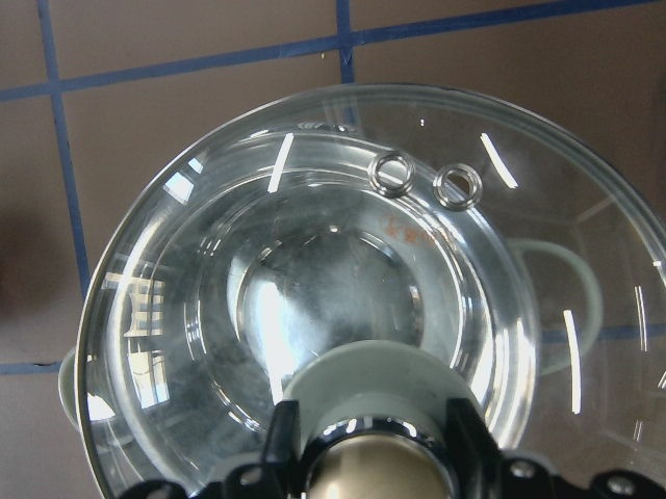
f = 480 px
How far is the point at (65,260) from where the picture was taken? 41 cm.
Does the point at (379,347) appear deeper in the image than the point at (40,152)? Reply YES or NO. NO.
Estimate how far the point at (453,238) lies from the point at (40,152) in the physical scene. 35 cm.
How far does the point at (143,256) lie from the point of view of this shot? 22 cm.
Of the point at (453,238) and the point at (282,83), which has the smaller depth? The point at (453,238).
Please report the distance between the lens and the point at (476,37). 34 cm.
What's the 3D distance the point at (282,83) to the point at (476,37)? 15 cm.
